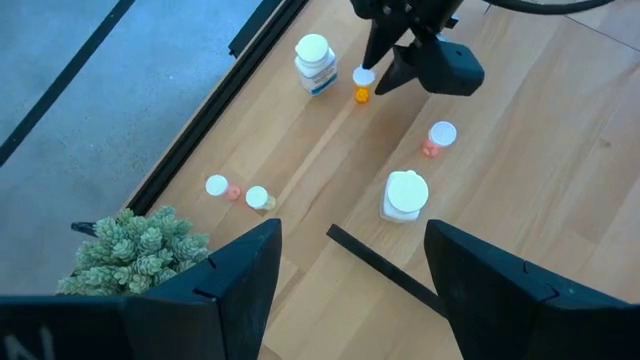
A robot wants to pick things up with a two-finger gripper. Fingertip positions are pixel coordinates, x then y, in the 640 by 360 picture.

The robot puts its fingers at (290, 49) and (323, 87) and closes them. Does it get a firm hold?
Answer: Yes

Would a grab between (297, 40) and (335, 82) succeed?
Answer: Yes

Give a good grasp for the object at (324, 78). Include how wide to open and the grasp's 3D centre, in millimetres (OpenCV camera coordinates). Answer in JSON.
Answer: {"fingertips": [[293, 67], [339, 59]], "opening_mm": 64, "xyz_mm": [-9, -161, 433]}

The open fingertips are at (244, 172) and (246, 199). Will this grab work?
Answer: No

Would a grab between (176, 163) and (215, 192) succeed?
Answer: No

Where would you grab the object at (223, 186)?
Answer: [[218, 204], [232, 173]]

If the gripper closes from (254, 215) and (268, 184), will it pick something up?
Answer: Yes

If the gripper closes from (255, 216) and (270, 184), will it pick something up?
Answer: Yes

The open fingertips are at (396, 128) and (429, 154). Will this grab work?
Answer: No

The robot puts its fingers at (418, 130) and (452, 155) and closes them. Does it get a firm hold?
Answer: Yes

